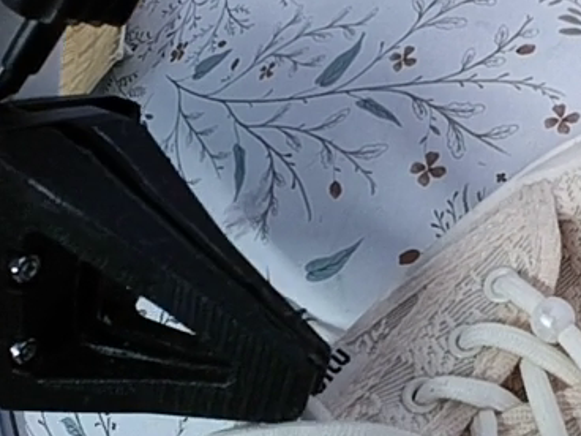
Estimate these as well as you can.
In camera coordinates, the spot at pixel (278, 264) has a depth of 22.7 cm.
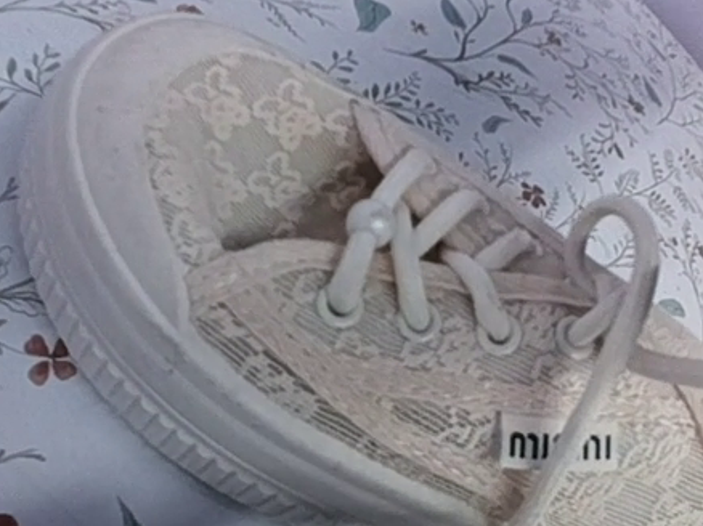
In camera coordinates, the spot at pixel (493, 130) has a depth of 23.6 cm.
